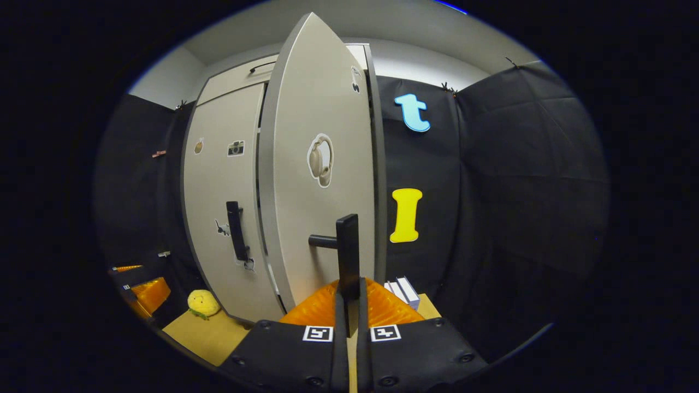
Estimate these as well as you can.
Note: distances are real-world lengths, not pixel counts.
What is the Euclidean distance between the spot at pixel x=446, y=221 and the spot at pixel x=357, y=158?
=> about 0.881 m
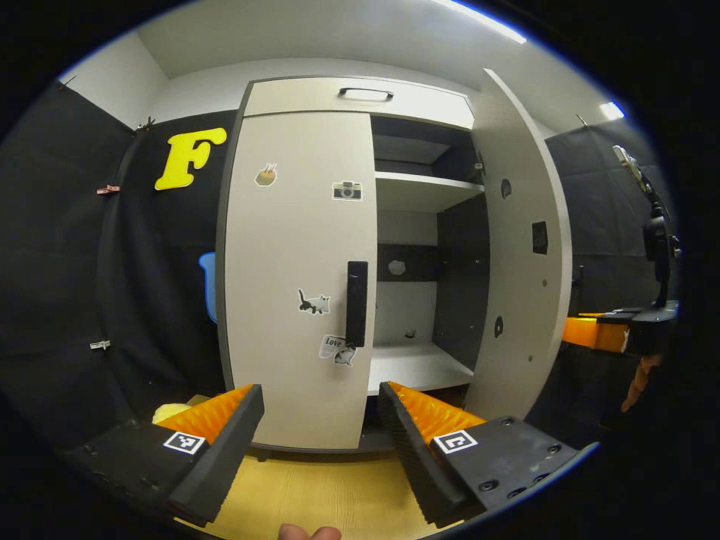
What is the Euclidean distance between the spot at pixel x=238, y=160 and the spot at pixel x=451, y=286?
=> about 0.596 m
